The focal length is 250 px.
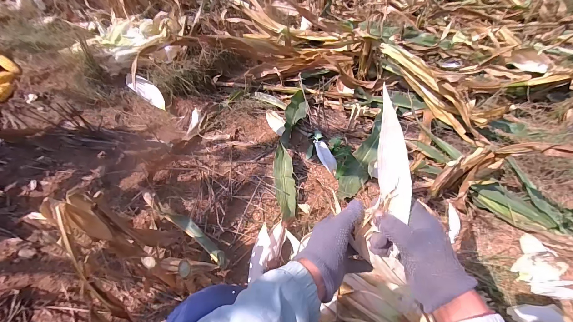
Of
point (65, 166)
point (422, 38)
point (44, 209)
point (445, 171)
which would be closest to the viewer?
point (44, 209)

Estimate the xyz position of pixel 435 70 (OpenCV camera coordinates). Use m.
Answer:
(0.814, -0.496, 1.385)

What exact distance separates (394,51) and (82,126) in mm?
1374

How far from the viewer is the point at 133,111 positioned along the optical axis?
114.8 cm

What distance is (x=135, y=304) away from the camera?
66.4 centimetres

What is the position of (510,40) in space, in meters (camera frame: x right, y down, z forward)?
(1.612, -0.869, 1.822)

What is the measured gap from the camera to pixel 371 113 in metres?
1.20

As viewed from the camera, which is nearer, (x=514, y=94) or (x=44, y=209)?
(x=44, y=209)

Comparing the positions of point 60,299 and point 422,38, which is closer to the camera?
point 60,299

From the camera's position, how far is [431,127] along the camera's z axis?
42.60 inches

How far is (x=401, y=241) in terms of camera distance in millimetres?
282

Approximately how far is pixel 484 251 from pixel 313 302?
2.618ft

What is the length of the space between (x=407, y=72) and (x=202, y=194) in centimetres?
107.4

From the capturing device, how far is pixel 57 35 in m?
1.42

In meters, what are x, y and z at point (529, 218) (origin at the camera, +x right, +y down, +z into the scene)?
(0.866, 0.207, 0.904)

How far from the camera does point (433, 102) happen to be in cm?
117.1

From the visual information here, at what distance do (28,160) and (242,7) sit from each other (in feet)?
4.44

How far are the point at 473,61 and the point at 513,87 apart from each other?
0.37 metres

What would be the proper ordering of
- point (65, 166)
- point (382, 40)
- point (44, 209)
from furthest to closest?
point (382, 40) > point (65, 166) > point (44, 209)

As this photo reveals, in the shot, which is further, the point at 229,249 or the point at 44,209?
the point at 229,249

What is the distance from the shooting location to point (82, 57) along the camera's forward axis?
118.3cm

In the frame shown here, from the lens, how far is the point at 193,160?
3.153ft

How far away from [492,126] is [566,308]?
674mm
